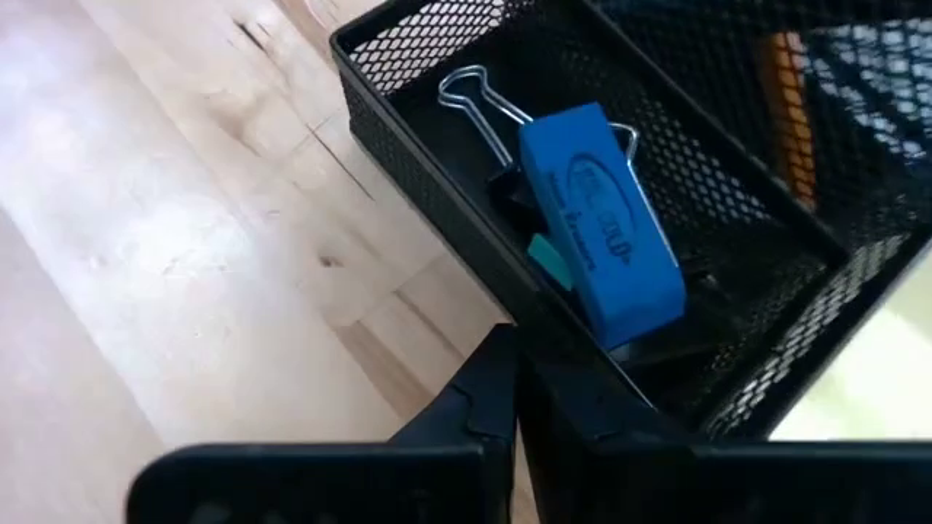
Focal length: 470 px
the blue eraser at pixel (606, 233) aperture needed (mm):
25
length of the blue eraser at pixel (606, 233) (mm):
57
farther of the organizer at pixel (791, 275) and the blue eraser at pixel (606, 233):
organizer
